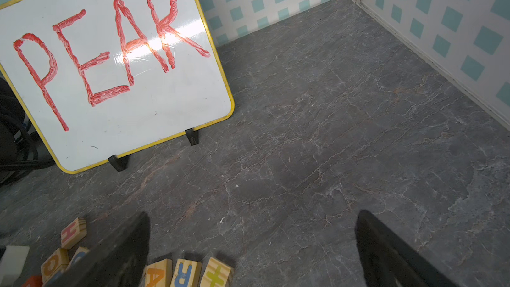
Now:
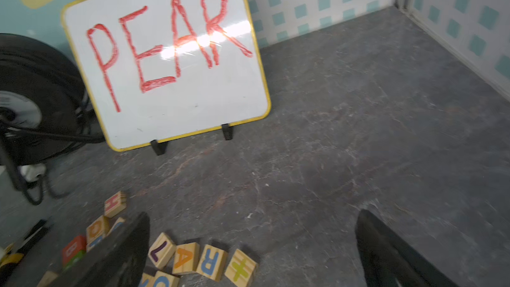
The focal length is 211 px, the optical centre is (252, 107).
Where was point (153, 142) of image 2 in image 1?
[112, 158]
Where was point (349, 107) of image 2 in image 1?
[310, 97]
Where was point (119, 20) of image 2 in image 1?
[53, 27]
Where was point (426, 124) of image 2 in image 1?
[379, 106]
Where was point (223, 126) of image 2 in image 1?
[187, 131]
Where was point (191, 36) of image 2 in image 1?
[141, 39]
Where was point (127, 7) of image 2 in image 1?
[60, 12]
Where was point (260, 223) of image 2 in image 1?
[233, 226]
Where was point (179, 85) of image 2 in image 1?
[133, 93]
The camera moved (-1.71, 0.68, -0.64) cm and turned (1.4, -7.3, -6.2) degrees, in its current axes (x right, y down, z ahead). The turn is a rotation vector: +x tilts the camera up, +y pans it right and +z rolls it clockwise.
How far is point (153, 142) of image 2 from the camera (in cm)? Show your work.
Same point in image 1: (112, 158)
Lens distortion: small
With the camera's turn undone = (112, 158) rotated by (-1.4, 7.3, 6.2) degrees = (143, 147)
Shift in x = 143 − 153 = -10 px
Pixels from centre = 143 − 252 = -109 px
Depth = (focal length × move right − pixels from centre × move ahead) ÷ shift = (211 × (-1.71) − (-109) × (-0.64)) ÷ (-10) = (-360.81 − 69.76) ÷ (-10) = -430.57 ÷ (-10) = 43.1 cm
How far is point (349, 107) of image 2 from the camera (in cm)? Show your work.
Same point in image 1: (310, 97)
Lens distortion: small
With the camera's turn undone = (310, 97) rotated by (-1.4, 7.3, 6.2) degrees = (341, 110)
Shift in x = 341 − 349 = -8 px, too small to triangulate
Depth ≈ 37.1 cm
